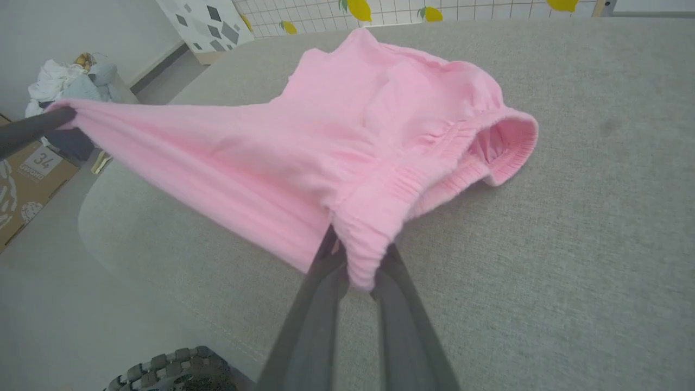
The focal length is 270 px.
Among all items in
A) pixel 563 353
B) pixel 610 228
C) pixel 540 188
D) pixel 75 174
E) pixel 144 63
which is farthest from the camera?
pixel 144 63

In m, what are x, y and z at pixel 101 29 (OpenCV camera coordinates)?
(-1.308, -0.884, 1.361)

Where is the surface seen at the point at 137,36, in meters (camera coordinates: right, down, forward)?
(-1.218, -0.925, 1.514)

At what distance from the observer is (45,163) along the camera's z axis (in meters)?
1.161

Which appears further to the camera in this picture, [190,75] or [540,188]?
[190,75]

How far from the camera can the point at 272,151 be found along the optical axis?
148mm

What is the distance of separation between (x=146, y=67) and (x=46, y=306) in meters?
1.437

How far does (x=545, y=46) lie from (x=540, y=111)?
0.106 metres

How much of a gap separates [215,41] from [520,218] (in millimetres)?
1557

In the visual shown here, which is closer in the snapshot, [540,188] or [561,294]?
[561,294]

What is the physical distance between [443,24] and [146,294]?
484 mm

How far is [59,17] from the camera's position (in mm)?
1206

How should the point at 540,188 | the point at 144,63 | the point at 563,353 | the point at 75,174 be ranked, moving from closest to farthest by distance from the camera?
the point at 563,353
the point at 540,188
the point at 75,174
the point at 144,63

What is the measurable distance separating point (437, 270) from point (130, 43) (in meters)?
2.067

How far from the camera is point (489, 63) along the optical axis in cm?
27.9

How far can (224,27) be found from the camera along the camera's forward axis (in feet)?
3.917

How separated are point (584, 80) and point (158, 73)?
2113 millimetres

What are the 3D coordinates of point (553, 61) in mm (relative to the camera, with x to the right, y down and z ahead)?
(208, -133, 259)

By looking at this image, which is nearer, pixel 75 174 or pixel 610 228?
pixel 610 228

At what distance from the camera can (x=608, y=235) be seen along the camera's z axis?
6.42 inches

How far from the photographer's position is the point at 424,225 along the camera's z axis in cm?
20.4

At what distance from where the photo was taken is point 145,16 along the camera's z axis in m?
1.515

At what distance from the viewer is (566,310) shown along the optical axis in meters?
0.153
